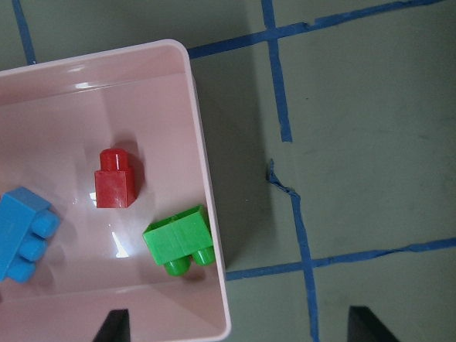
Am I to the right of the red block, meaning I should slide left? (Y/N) Y
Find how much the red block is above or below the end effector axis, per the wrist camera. 48 millimetres up
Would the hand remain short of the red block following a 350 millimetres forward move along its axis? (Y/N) N
